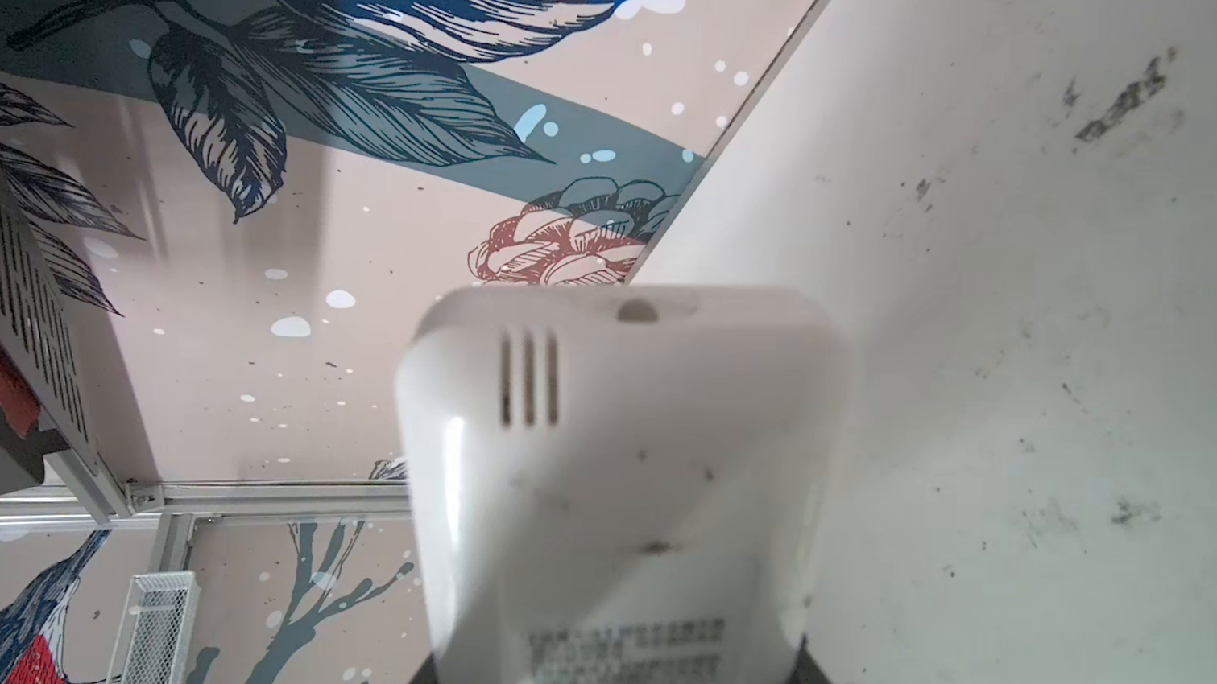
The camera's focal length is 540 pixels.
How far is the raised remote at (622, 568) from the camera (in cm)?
6.9
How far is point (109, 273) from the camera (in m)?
0.407
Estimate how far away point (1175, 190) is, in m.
0.152
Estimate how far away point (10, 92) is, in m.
0.296
